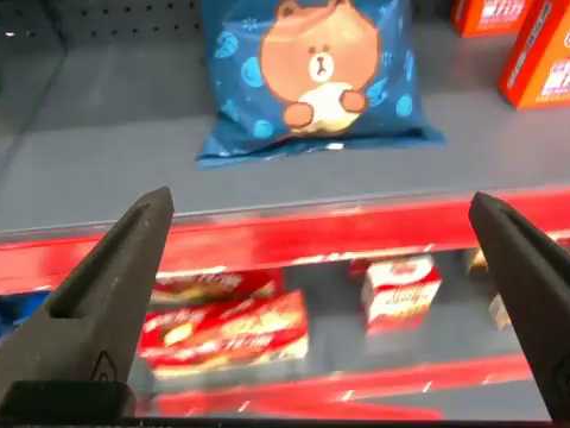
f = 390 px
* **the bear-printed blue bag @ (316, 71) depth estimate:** 27.5 cm.
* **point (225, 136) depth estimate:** 31.3 cm.
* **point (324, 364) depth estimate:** 59.5 cm.
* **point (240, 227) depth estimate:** 29.3 cm.
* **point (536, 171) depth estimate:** 29.7 cm.
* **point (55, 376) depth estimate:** 6.6 cm.
